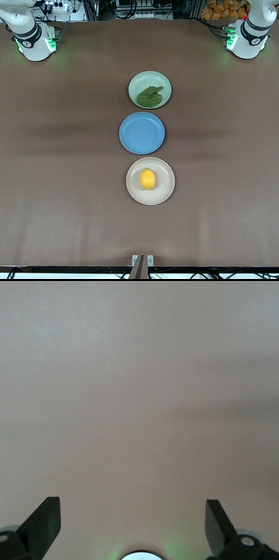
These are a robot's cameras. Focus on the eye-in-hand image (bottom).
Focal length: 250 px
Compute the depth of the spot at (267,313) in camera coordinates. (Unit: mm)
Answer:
486 mm.
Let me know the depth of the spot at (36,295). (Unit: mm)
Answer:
Looks like 504 mm.
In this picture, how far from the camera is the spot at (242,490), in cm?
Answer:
Approximately 61.1 cm.
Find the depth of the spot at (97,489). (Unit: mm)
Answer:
The depth is 634 mm.
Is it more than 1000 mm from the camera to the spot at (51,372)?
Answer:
no
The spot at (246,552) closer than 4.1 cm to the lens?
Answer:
no
